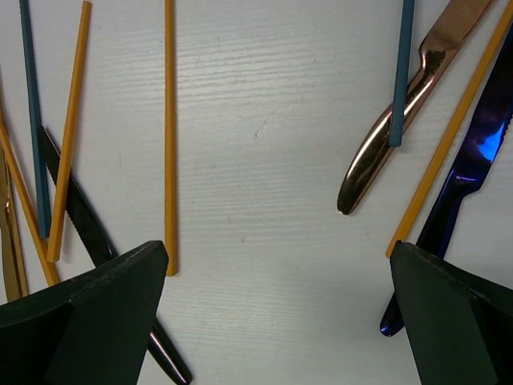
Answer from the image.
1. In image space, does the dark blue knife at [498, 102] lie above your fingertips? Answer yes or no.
Yes
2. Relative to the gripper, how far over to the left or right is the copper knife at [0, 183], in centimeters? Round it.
22 cm to the left
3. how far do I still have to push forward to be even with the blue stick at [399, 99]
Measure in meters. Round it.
0.09 m
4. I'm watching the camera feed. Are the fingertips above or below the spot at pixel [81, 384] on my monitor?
Above
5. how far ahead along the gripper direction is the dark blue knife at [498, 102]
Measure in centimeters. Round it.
9 cm
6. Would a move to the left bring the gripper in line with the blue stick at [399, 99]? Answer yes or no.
No
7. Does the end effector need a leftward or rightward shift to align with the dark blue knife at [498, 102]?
Right
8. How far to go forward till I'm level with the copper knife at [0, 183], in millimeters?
116 mm
